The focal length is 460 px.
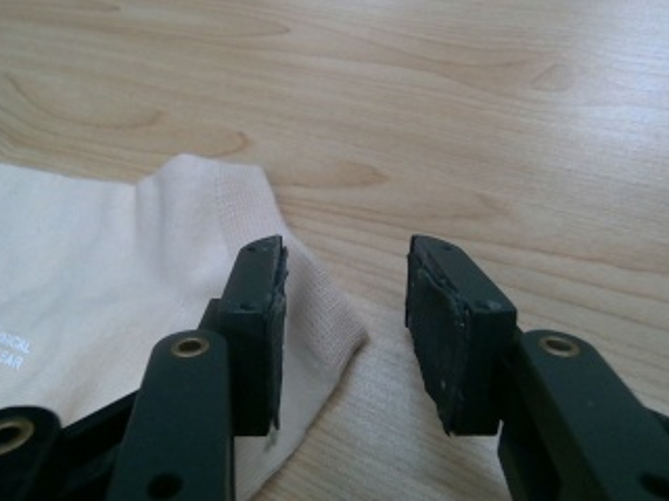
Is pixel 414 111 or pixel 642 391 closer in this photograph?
pixel 642 391

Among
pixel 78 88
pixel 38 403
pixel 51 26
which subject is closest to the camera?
pixel 38 403

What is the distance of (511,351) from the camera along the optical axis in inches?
2.69

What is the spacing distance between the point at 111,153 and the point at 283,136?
66mm

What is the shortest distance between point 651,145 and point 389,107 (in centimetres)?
7.8

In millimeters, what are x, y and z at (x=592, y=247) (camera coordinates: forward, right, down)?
(121, 67, -1)

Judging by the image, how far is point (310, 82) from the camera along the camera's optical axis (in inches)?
6.70

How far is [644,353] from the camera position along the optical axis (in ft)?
0.35

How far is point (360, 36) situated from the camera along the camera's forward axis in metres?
0.18

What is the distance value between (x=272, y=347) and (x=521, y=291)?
7.3 cm

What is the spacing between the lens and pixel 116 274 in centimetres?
12.1

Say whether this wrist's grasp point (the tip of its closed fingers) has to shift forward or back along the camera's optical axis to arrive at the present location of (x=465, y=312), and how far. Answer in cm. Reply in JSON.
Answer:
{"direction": "back", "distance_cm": 4.4}

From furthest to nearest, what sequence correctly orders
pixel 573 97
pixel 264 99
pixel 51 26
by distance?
pixel 51 26 > pixel 264 99 > pixel 573 97

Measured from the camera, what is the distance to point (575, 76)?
6.05 inches

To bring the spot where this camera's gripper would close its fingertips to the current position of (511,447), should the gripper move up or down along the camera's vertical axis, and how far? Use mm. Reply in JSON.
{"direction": "down", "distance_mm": 22}

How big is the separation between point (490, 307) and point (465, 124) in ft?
0.32

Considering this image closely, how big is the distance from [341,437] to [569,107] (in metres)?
0.12

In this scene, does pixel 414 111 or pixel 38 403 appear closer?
pixel 38 403

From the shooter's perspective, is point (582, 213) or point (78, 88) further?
point (78, 88)

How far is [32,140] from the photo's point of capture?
17.6 cm

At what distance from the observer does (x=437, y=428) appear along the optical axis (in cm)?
10.3

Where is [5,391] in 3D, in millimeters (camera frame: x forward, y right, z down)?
(100, -76, 33)

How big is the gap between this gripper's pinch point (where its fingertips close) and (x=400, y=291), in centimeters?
1.8

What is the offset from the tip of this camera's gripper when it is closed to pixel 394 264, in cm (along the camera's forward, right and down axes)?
(1.3, 1.3, -0.3)

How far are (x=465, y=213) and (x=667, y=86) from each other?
0.260ft

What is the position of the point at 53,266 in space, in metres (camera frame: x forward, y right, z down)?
(0.128, -0.082, 0.005)

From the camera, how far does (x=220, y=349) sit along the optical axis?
67 millimetres
